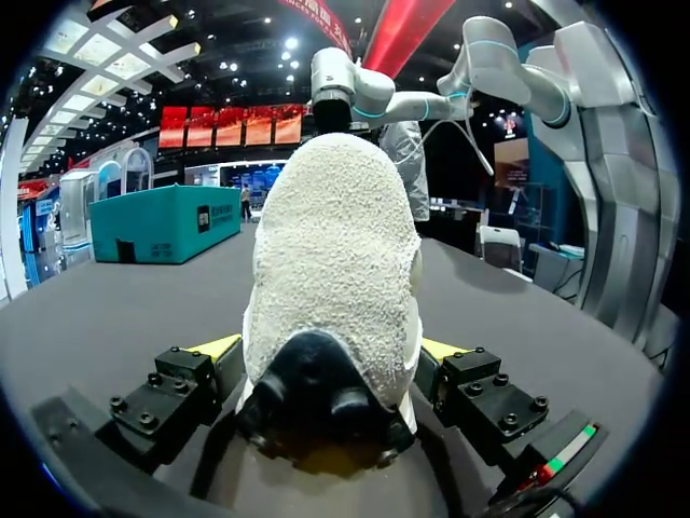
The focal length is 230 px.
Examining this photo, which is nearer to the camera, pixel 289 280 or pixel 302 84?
pixel 289 280

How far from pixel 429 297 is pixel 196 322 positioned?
25.4cm

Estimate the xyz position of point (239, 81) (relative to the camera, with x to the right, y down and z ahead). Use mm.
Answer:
(-2224, -4030, 3679)

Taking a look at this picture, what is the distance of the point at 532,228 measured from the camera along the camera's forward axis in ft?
5.287

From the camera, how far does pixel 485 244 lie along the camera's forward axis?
1.532 meters

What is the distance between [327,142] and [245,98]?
607.9 centimetres

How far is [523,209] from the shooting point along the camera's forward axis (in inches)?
71.64

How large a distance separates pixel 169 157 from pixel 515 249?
6639 mm

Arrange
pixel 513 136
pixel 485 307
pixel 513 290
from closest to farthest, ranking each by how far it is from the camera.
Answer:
pixel 485 307, pixel 513 290, pixel 513 136

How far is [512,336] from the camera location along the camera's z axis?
159mm

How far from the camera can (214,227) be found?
1.564ft

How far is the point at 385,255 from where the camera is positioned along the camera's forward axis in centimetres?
5.7

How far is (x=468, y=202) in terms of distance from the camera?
8.596ft

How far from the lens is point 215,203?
0.472 metres

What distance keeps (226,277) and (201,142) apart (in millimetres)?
5814

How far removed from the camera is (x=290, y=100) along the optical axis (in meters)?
4.501

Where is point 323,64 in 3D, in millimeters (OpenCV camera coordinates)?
(-31, -440, 378)

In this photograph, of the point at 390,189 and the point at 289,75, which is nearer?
the point at 390,189

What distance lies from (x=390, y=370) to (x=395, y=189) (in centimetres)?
5.1

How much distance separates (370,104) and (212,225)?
475mm

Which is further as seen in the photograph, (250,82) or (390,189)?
(250,82)

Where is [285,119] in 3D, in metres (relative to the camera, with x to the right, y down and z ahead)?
(-1.293, -3.440, 4.796)

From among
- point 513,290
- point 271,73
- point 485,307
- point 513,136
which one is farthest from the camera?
point 271,73
